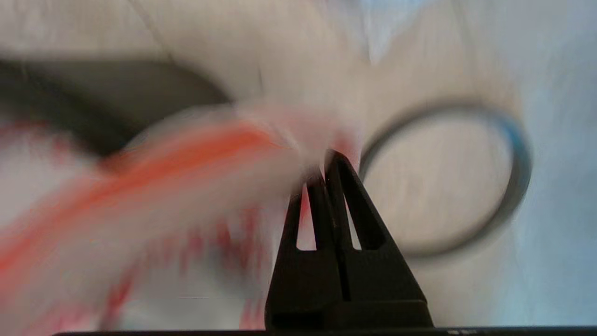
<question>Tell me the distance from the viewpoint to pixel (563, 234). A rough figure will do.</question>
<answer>The distance from the camera to pixel (563, 234) is 19 inches.</answer>
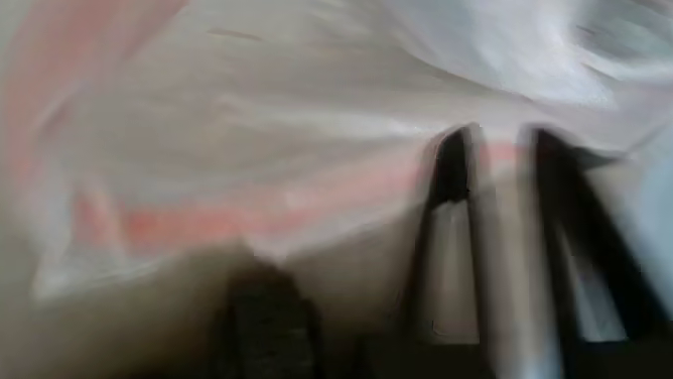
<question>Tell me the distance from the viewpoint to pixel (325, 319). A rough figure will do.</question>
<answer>The distance from the camera to pixel (325, 319) is 25 inches.</answer>
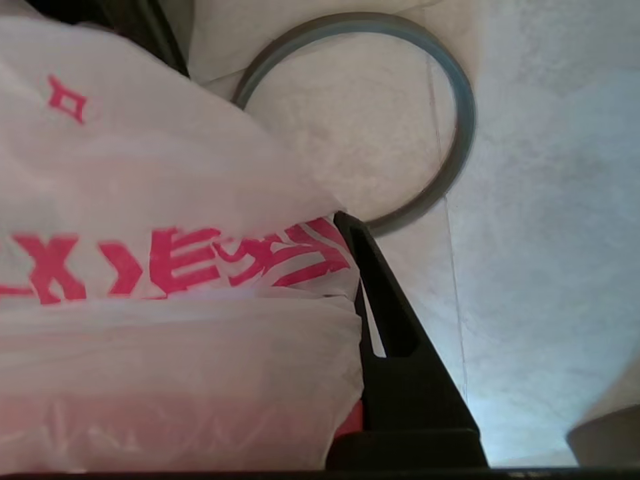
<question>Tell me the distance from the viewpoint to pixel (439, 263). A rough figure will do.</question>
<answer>The distance from the camera to pixel (439, 263) is 23 inches.</answer>
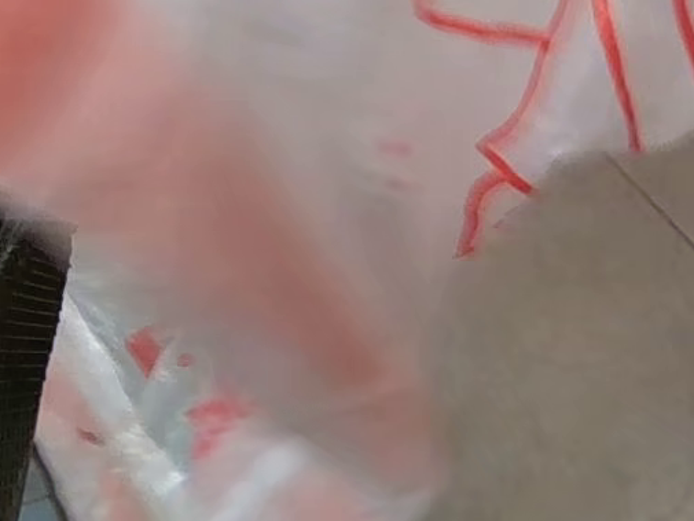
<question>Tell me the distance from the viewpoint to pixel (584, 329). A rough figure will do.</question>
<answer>The distance from the camera to pixel (584, 329) is 22 inches.</answer>
